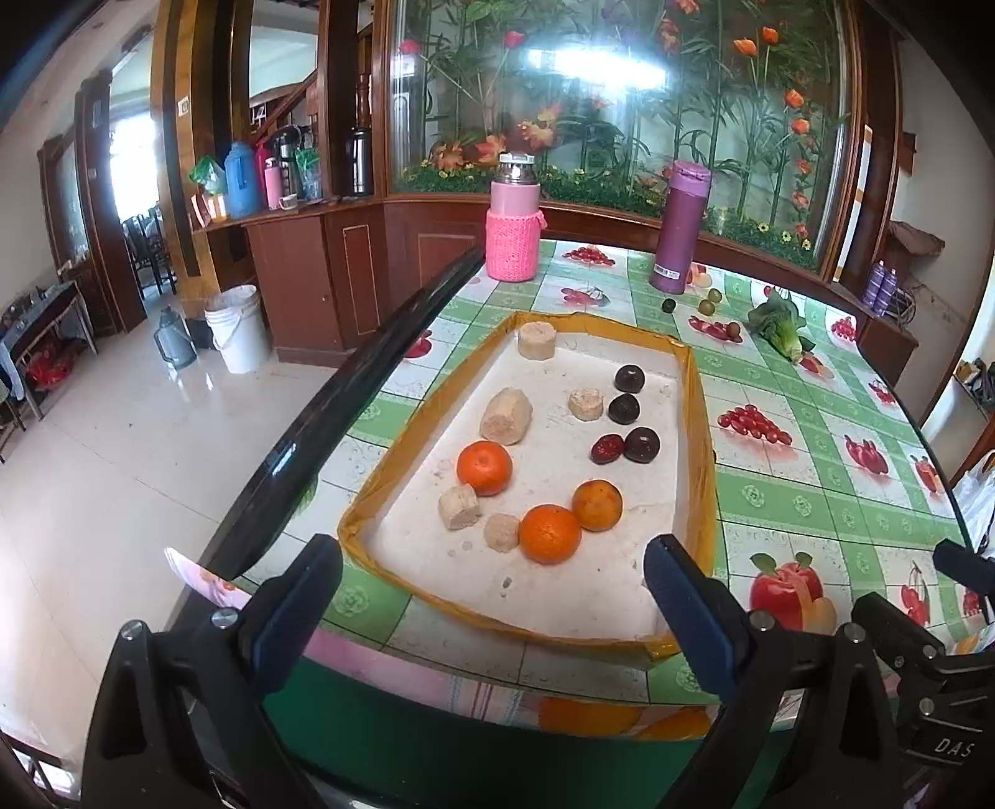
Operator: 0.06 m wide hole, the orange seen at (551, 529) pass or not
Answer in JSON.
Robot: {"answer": true}
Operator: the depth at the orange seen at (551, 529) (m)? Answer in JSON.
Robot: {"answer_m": 0.203}
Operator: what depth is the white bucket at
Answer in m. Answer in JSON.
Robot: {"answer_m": 1.403}
